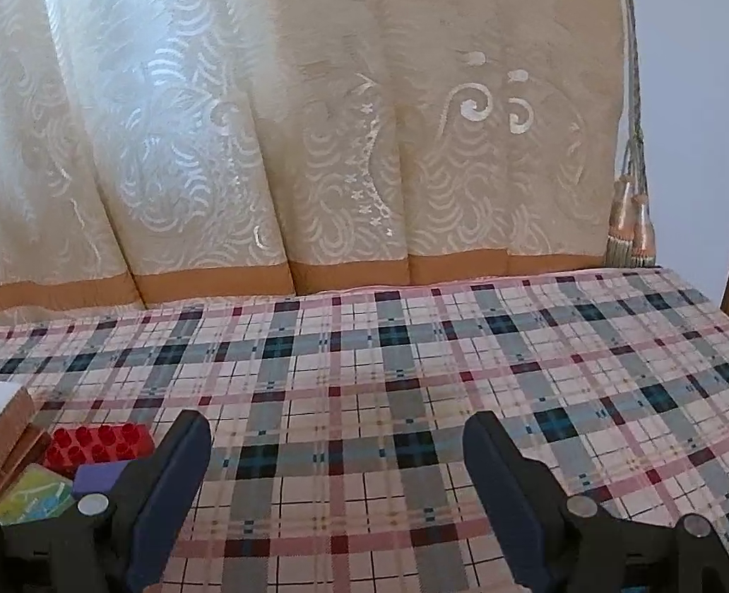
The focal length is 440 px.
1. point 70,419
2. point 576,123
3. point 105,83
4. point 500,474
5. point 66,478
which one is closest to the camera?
point 500,474

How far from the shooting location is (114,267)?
1.149 ft

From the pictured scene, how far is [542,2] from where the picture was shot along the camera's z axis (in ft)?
0.838

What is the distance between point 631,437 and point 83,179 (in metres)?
0.443

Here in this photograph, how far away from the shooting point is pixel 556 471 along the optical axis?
0.198 metres

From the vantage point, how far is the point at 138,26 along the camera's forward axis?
0.801 ft

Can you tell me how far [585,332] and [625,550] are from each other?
0.917ft

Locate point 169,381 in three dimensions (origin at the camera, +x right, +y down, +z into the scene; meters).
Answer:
(-0.136, 0.059, 0.279)

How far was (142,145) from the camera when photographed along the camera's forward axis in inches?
11.63

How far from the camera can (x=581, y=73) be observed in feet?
0.948

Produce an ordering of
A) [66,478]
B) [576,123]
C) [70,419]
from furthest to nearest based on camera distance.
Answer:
[576,123] > [70,419] > [66,478]

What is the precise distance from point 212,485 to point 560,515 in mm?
184

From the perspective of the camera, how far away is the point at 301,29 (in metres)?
0.271

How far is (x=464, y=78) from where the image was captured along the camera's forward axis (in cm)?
28.8

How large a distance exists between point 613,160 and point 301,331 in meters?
0.315

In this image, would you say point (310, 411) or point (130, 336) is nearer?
point (310, 411)

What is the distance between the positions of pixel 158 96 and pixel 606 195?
15.46 inches

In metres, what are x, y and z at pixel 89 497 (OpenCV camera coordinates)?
(-0.054, 0.040, 0.067)

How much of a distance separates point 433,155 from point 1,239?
1.417 feet

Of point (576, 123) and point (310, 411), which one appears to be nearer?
point (310, 411)

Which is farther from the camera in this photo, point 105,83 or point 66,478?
point 105,83

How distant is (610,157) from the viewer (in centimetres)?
33.5

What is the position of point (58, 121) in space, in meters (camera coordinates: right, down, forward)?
(-0.245, -0.145, 0.268)
